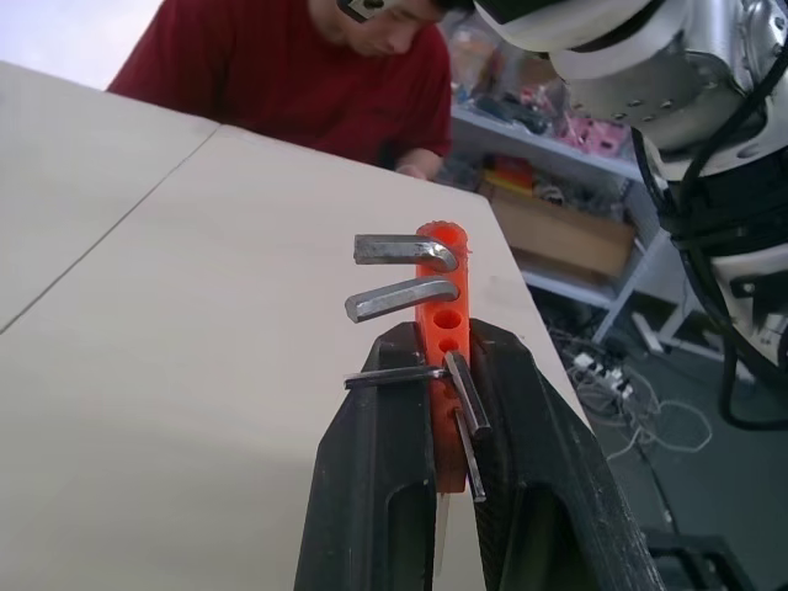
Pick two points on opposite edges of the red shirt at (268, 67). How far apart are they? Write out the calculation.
Actual span ≈ 52.1 cm
Edges: (140, 42), (449, 104)
Span in pixels = √((449 - 140)² + (104 - 42)²) = 315 px
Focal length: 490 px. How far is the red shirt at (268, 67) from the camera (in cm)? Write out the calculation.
Distance = focal length × actual span / span in pixels = 490 × 52.1 / 315 = 81.0 cm
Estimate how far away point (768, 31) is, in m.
0.188
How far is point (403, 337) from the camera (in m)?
0.083
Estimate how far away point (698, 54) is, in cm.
17.8
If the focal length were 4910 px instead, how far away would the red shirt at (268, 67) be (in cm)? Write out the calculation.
Distance = focal length × actual span / span in pixels = 4910 × 52.1 / 315 = 812.1 cm
